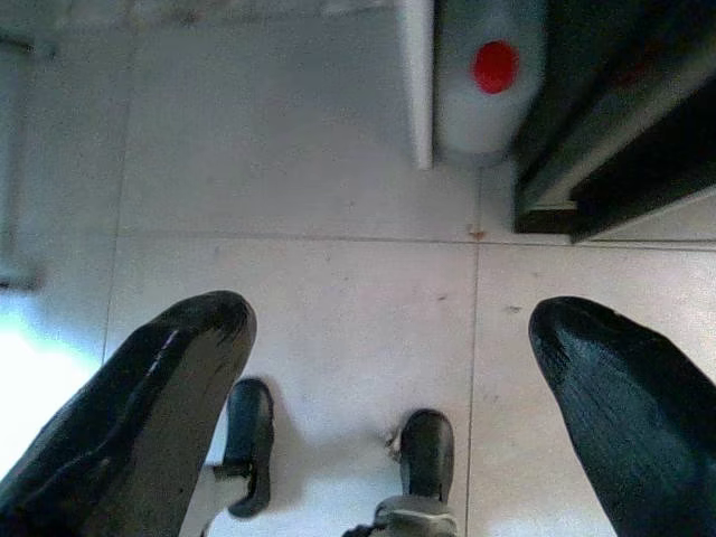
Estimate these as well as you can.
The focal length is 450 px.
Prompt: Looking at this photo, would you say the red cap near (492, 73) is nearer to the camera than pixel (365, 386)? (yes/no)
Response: yes

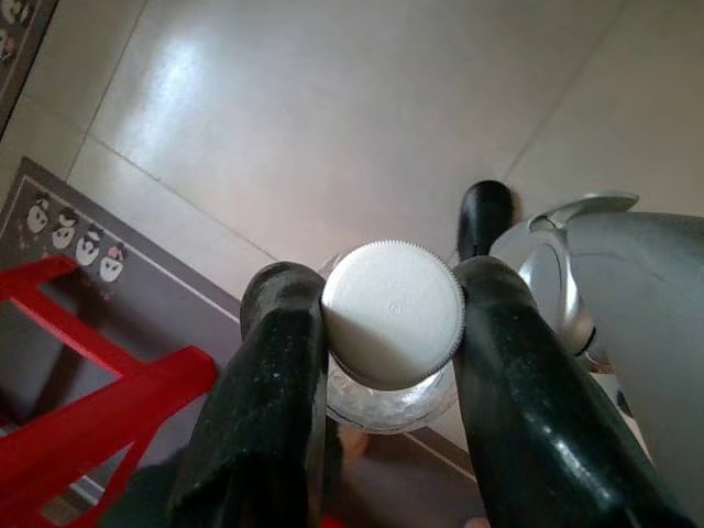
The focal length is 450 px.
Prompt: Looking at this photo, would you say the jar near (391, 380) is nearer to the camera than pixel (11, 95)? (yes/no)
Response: yes

